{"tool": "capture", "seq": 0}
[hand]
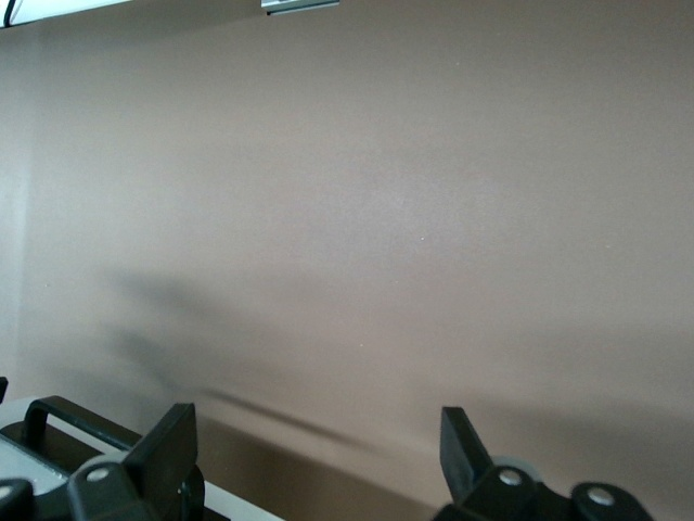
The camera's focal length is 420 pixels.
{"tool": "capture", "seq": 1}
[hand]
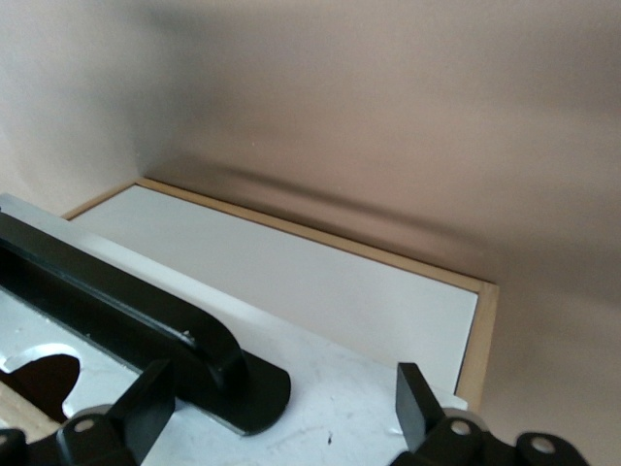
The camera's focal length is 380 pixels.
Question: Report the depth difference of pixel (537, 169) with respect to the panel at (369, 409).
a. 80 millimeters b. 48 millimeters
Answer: b. 48 millimeters

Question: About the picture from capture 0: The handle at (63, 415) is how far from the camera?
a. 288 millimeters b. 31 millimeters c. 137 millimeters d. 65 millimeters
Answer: a. 288 millimeters

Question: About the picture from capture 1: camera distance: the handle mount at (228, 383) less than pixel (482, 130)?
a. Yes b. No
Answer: a. Yes

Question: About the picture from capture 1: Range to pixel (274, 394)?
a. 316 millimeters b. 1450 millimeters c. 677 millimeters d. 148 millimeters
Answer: d. 148 millimeters

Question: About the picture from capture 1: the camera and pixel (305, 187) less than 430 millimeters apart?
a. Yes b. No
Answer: a. Yes

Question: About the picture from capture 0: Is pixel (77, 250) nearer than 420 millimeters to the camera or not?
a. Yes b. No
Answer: b. No

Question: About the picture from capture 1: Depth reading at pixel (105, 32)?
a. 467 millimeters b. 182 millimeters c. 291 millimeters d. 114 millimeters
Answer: c. 291 millimeters

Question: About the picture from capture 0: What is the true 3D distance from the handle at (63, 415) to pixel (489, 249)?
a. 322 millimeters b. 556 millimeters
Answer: a. 322 millimeters

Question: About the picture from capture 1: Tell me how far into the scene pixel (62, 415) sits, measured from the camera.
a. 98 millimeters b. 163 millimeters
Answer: b. 163 millimeters

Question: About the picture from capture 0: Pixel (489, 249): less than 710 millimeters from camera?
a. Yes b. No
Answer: a. Yes

